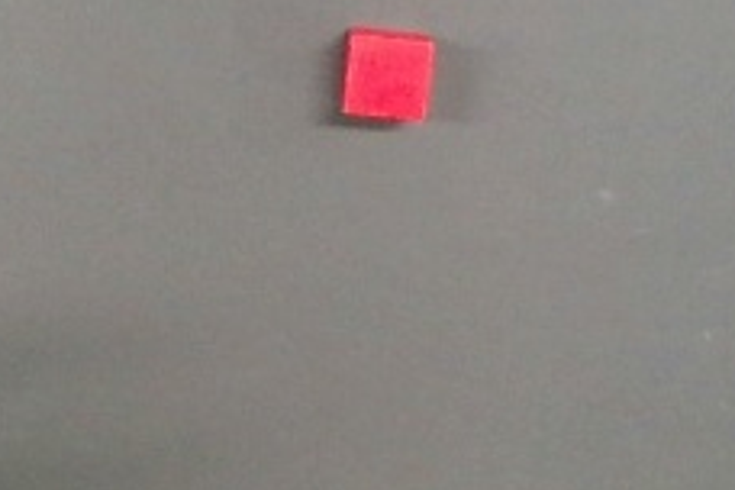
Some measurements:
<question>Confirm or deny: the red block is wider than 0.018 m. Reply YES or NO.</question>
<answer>YES.</answer>
